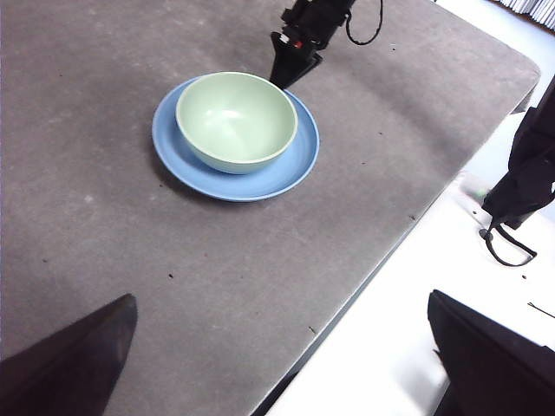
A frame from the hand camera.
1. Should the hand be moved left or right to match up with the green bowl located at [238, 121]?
left
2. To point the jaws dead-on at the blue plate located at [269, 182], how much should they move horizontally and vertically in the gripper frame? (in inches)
0.8in to the left, 2.9in down
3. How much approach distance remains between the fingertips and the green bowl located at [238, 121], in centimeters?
44.2cm
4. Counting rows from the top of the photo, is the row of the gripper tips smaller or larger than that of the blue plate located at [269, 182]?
larger
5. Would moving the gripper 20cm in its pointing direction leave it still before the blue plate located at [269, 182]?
yep
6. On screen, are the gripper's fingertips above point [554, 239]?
nope
